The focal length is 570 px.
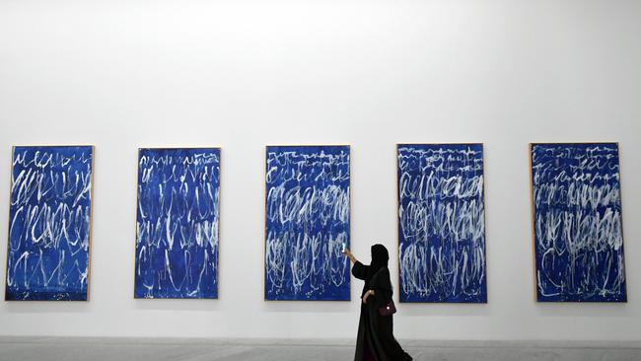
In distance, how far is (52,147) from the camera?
33.4 feet

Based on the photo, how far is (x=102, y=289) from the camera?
9.92 meters

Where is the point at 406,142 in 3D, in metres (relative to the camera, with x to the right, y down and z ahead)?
(1.51, -0.67, 9.98)

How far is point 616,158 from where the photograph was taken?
9.73 m

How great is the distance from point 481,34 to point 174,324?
24.4ft

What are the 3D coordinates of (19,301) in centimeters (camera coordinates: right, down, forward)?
(-527, 211, 995)

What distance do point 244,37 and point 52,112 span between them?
3.74 meters

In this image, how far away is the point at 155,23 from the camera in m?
10.4

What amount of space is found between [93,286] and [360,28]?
21.6 ft

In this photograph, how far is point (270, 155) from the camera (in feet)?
32.8

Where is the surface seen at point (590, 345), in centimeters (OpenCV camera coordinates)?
(436, 267, 920)

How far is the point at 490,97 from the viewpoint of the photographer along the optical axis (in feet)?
32.8

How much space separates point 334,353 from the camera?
8781mm

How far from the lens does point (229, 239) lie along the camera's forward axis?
32.6 ft

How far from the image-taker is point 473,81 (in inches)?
395

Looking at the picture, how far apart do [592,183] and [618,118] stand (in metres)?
1.26

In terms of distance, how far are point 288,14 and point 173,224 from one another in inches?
169

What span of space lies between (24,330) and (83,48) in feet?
16.9
